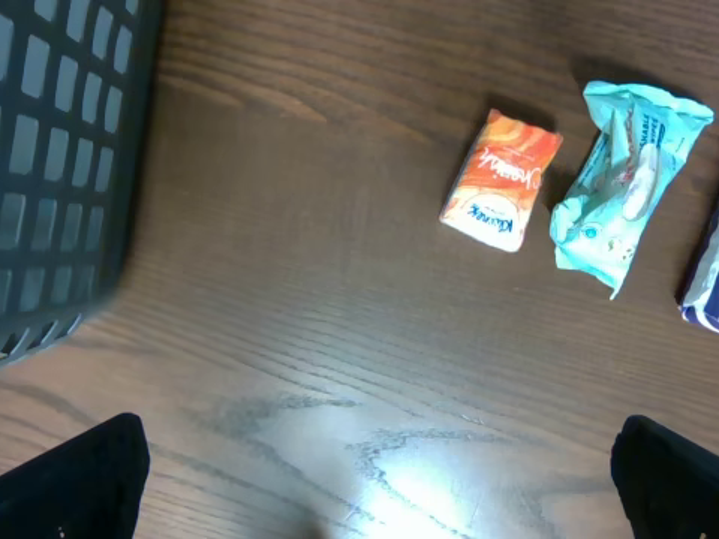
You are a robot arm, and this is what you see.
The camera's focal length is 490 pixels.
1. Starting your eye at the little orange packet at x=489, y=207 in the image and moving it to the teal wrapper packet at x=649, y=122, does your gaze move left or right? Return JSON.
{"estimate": "right"}
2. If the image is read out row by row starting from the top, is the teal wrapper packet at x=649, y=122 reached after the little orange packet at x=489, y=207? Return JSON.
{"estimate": "no"}
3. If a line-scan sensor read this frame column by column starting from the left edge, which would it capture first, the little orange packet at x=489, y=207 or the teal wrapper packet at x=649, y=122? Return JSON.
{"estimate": "the little orange packet"}
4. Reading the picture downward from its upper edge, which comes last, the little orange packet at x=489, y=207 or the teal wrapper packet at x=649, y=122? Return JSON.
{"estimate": "the little orange packet"}
